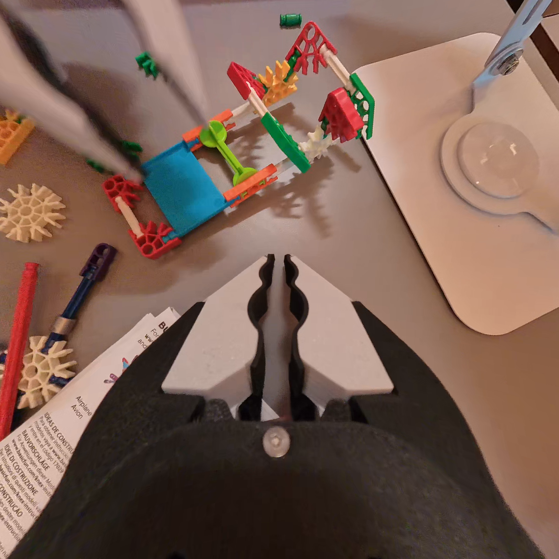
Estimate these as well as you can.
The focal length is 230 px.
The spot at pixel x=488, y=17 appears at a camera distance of 212 millimetres.
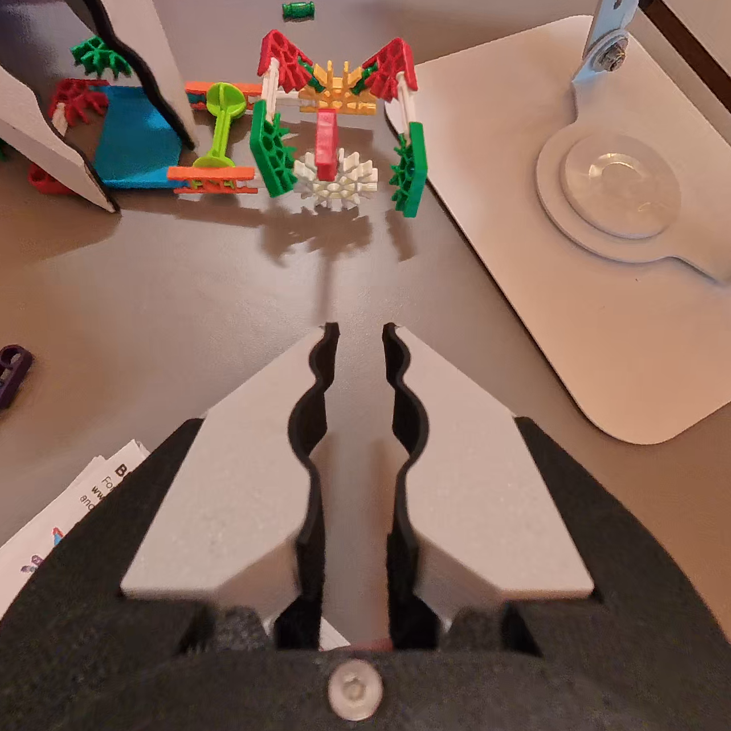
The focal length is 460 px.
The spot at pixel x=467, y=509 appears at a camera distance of 74 millimetres.
